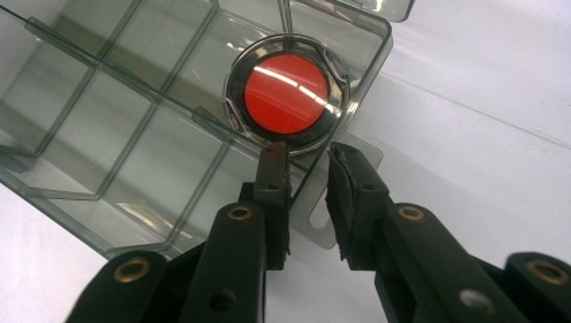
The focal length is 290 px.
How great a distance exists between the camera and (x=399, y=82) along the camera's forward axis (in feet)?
0.476

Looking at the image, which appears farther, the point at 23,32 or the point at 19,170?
the point at 23,32

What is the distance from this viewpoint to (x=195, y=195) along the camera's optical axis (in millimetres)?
147

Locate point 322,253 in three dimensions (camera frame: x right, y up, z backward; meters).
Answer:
(0.018, -0.042, -0.136)

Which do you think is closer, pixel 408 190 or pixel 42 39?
pixel 408 190

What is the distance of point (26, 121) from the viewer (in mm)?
170

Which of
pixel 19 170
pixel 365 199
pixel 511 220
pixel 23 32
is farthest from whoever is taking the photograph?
pixel 23 32

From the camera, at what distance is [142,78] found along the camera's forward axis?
163mm

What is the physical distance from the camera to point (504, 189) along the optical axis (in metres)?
0.130

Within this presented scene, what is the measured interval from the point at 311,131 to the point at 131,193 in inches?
3.92

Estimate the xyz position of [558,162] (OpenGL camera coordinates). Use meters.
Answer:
(0.122, 0.000, -0.129)

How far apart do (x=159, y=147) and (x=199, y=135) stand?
2.3cm

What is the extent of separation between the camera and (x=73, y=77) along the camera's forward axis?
0.170 meters

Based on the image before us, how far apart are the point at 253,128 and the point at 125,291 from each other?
9.5 cm

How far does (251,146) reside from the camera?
142 millimetres

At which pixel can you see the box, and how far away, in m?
[121,121], 0.161 m

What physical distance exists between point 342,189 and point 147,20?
0.158m

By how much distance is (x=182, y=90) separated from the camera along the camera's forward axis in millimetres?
159
